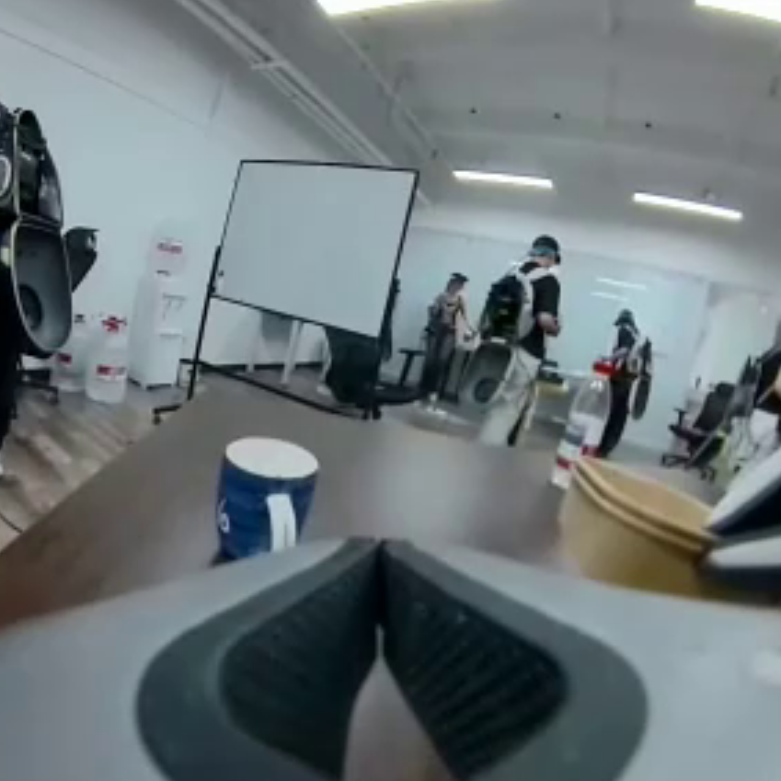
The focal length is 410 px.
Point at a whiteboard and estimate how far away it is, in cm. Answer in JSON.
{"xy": [313, 235], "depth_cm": 239.4}
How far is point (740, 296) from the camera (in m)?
4.629
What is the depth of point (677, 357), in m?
4.898
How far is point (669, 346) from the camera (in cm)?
495.5
